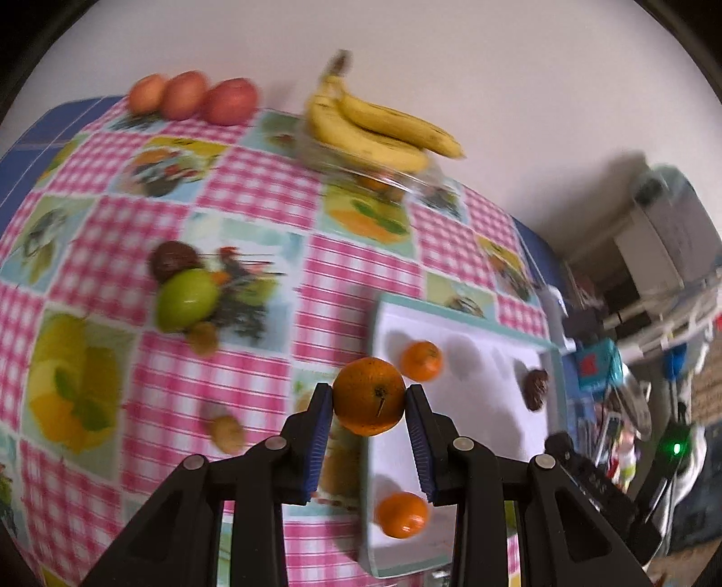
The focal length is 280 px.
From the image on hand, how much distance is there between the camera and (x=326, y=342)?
229 millimetres

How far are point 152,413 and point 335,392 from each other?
147mm

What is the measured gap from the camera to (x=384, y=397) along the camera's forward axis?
4.33 inches

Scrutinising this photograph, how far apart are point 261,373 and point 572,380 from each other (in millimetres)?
486

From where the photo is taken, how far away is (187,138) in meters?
0.245

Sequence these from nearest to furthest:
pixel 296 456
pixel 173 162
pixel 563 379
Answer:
pixel 296 456, pixel 173 162, pixel 563 379

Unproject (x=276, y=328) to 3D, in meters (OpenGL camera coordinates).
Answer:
(-0.072, -0.009, -0.214)

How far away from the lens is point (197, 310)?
16.7cm

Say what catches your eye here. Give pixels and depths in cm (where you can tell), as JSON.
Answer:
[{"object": "orange", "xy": [369, 396], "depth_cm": 11.3}, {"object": "white tray", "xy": [474, 434]}]

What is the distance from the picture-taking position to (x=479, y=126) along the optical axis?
1.175 ft

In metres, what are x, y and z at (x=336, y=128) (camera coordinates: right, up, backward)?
(-0.031, 0.203, -0.246)

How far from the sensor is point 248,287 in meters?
0.218

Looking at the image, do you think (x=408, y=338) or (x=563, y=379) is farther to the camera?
(x=563, y=379)

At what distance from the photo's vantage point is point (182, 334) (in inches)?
7.03

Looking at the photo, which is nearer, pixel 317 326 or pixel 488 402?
pixel 317 326

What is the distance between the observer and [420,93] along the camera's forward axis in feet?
1.049

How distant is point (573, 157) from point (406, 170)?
1.306 feet

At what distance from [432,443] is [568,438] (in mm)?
226
